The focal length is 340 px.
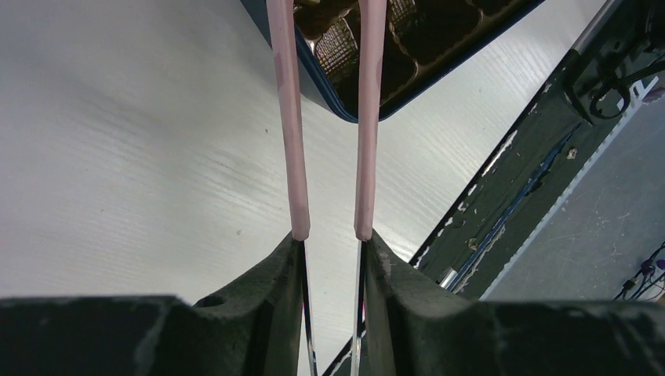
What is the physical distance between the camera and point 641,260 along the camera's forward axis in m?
0.49

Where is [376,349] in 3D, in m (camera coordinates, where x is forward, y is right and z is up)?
(0.081, 0.009, -0.039)

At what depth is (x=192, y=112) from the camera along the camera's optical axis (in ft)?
0.59

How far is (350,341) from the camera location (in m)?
0.32

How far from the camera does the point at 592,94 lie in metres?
0.29

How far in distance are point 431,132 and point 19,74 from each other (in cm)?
23.4

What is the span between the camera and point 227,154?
19.9 centimetres

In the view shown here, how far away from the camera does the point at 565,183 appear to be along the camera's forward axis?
1.117ft

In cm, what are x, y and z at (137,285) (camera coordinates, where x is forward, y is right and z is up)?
(21.0, -12.5, -6.0)

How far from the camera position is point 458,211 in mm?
299

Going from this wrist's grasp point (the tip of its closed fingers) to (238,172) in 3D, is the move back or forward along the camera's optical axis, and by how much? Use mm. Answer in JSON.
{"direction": "forward", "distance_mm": 57}

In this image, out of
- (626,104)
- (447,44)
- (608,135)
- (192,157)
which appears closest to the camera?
(447,44)

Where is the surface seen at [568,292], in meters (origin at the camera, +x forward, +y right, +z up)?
(0.445, 0.305, -0.137)

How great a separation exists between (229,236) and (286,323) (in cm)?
15.1

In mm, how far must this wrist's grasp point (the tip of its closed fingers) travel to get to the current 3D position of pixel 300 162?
48

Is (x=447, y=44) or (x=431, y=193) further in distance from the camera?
(x=431, y=193)

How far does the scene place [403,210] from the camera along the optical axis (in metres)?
0.27

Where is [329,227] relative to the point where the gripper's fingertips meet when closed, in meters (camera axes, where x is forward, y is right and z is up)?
(0.101, -0.004, -0.010)

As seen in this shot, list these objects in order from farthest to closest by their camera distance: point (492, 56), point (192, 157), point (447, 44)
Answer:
point (492, 56), point (192, 157), point (447, 44)

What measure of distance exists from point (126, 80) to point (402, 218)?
20.8cm

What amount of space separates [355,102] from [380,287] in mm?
107

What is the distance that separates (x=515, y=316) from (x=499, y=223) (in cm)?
32.5

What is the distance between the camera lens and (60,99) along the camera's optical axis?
15.7 cm

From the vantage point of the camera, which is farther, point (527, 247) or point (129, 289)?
point (527, 247)

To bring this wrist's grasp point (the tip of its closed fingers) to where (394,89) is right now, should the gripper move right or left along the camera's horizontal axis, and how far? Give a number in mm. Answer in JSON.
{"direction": "right", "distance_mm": 29}

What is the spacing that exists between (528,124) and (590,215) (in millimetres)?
181

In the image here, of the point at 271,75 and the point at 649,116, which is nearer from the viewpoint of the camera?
the point at 271,75
